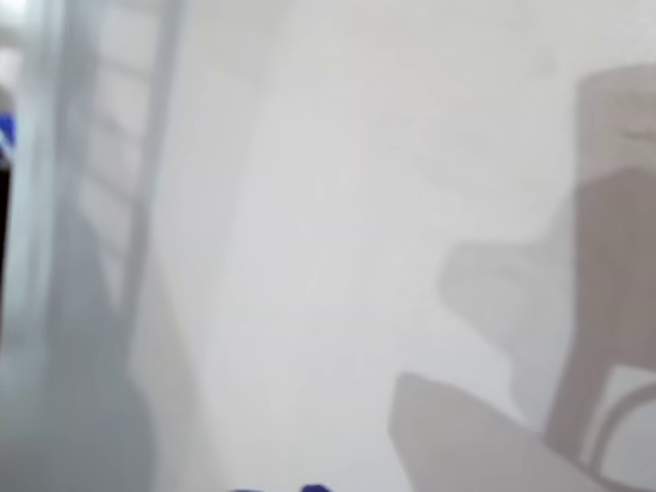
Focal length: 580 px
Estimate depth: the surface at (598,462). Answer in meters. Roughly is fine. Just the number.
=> 0.11
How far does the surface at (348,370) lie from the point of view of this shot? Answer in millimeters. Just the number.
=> 162
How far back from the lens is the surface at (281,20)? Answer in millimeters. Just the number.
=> 170
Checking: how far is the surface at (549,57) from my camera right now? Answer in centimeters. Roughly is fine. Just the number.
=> 11
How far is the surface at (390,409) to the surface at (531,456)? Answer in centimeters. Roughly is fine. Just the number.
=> 4
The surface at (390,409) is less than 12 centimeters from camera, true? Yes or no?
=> no
